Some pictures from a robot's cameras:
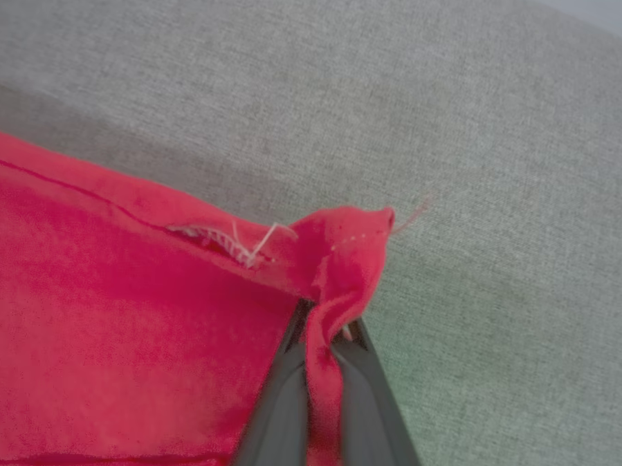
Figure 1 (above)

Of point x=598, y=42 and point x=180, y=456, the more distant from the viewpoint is point x=598, y=42.
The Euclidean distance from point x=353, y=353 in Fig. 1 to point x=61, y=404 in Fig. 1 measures 11 cm.
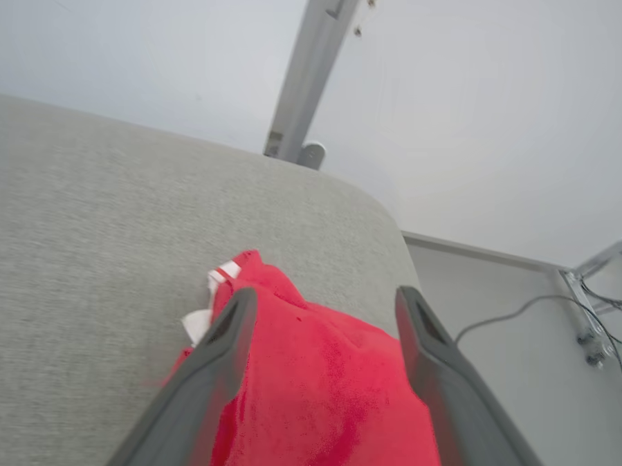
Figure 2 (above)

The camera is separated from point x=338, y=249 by 35 cm.
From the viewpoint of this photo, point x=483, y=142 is 71 cm away.
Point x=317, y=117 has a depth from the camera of 61 cm.
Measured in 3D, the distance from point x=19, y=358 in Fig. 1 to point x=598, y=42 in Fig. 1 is 32 cm.
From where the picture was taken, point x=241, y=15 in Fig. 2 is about 41 cm away.
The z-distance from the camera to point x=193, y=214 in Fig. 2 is 30 cm.
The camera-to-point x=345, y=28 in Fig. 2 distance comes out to 50 cm.
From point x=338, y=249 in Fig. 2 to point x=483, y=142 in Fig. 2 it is 54 cm.
